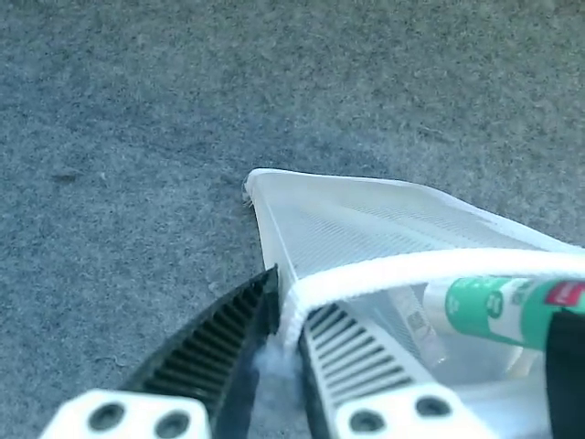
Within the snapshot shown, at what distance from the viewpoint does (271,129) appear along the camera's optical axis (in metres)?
0.317

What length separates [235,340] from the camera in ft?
0.332

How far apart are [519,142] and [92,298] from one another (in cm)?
33.6

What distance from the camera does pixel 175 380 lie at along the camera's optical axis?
8.5cm

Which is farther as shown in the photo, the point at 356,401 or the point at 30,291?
the point at 30,291

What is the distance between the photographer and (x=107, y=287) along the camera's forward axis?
0.982 ft

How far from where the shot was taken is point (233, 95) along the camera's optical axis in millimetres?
322

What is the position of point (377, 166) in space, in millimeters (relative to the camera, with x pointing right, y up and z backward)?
(64, 41, -311)

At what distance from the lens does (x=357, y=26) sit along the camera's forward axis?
330 mm

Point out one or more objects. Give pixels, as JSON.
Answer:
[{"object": "pouch", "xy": [366, 230]}]

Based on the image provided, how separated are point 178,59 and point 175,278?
0.561 ft

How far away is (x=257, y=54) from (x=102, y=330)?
237mm

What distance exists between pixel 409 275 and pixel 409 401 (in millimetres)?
36

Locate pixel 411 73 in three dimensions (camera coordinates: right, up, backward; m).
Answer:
(0.094, 0.115, -0.323)

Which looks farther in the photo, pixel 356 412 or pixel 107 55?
pixel 107 55

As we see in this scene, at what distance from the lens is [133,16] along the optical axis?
333 mm
